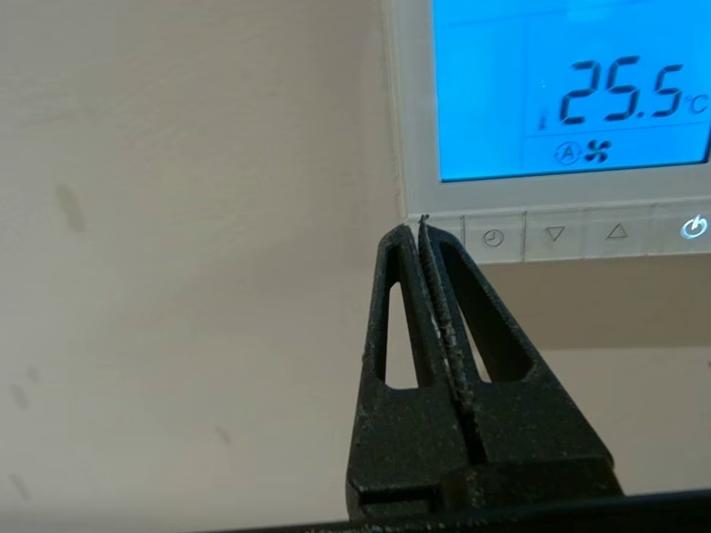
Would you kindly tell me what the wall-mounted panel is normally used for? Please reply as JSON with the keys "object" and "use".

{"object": "wall-mounted thermostat panel", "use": "showing and adjusting the room temperature and fan settings"}

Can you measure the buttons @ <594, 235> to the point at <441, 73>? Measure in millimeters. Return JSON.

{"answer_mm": 56}

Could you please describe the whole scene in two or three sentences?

A black two-fingered gripper points up towards a pale wall that has a few faint marks on it. At the upper right, a light-coloured control panel with a lit blue screen is mounted on the wall, with a row of buttons along its bottom edge.

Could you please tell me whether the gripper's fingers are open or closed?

Closed, or very nearly so.

